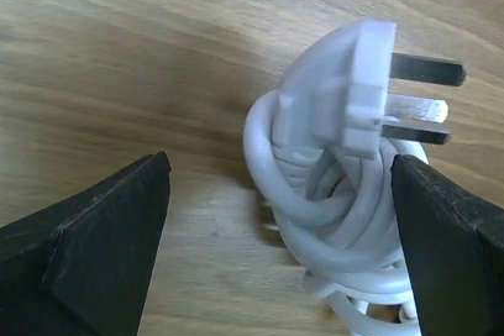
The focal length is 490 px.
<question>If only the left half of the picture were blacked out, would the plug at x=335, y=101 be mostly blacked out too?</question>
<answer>no</answer>
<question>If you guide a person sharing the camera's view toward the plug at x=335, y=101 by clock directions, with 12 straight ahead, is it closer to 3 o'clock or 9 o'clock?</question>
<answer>3 o'clock</answer>
